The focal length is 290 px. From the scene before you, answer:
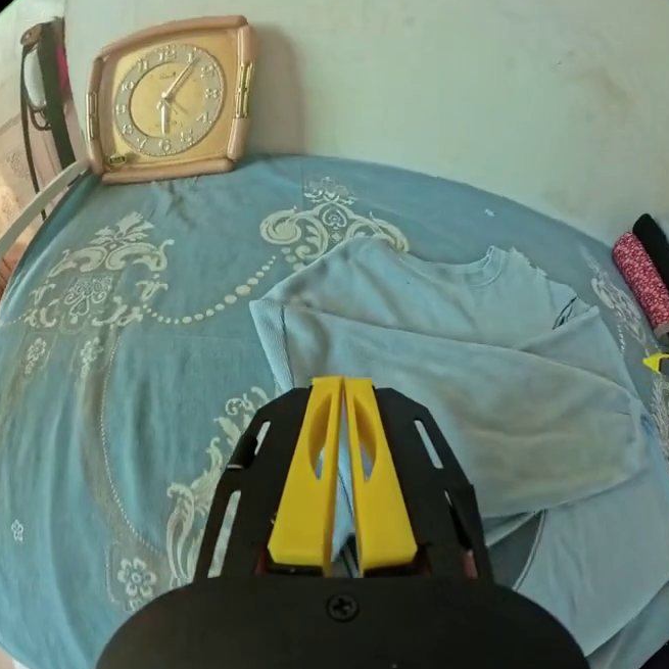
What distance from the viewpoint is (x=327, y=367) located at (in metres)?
0.36

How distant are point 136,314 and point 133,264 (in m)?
0.13

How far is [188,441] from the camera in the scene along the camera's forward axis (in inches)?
11.19

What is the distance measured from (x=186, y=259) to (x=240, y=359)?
0.773ft

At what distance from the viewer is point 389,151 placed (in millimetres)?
773

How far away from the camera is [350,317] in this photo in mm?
421

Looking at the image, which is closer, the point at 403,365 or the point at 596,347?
the point at 403,365

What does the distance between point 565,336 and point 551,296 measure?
136mm

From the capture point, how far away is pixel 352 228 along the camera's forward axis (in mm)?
557

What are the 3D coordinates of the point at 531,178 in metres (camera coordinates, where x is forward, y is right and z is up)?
(0.787, 0.662, 0.575)

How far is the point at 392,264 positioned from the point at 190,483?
0.46m

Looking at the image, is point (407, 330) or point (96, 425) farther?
point (407, 330)

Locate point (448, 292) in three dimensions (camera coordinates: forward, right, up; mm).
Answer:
(485, 201, 79)

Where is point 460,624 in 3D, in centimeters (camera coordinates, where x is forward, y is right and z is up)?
(3.2, 2.5, -5.4)

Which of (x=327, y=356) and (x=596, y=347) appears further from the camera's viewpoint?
(x=596, y=347)

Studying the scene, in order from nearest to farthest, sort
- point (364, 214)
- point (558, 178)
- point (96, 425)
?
point (96, 425) < point (364, 214) < point (558, 178)

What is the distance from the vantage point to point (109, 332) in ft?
1.17

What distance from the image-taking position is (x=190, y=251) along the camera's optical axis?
0.47 m

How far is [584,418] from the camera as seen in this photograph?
0.35 meters

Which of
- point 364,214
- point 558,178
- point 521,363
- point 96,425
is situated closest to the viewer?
point 96,425

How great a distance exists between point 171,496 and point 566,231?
1.31m

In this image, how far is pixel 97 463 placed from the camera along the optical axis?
24.7cm

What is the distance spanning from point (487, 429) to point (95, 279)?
0.68m
